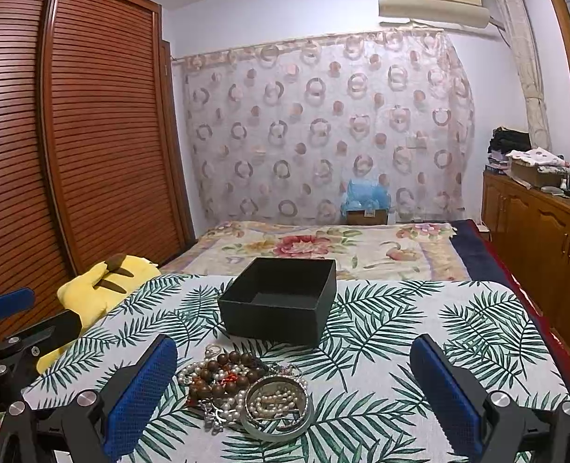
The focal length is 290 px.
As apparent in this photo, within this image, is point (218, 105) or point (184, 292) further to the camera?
point (218, 105)

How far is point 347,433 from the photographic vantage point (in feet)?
0.67

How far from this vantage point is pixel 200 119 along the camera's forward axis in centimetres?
225.8

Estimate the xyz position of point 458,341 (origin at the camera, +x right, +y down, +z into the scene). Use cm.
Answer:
(21.1, 12.9, 28.4)

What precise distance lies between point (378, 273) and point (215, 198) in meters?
1.78

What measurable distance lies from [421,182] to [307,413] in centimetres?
213.4

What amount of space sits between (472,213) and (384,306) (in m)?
2.13

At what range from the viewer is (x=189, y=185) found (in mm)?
2428

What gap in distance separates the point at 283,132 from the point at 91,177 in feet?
5.11

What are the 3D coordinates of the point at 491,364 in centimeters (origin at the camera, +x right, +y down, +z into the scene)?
(23.2, 14.3, 23.5)

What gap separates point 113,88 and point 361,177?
1.79m

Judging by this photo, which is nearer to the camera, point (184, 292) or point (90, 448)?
point (90, 448)

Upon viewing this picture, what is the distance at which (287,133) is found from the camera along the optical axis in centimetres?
216.2

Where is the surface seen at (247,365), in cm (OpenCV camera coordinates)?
(-4.3, 14.7, 29.3)

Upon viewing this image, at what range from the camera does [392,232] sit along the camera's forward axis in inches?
55.31

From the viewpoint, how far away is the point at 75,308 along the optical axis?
0.55m

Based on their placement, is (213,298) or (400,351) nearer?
(400,351)

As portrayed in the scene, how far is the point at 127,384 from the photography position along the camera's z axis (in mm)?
73

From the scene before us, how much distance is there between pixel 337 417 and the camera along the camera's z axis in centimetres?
22.3

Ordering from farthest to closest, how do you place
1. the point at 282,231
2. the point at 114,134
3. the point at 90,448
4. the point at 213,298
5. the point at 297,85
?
the point at 297,85 > the point at 282,231 > the point at 114,134 > the point at 213,298 > the point at 90,448

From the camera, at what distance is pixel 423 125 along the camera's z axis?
1883mm

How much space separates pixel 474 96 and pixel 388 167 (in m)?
0.96

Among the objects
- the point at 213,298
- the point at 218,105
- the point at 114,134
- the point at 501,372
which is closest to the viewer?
the point at 501,372
